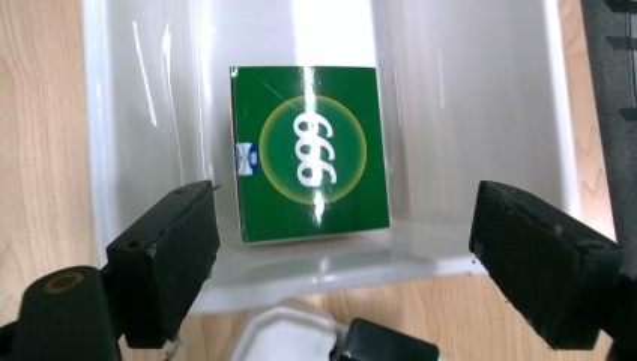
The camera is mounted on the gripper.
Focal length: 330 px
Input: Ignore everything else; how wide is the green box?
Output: 7.4 centimetres
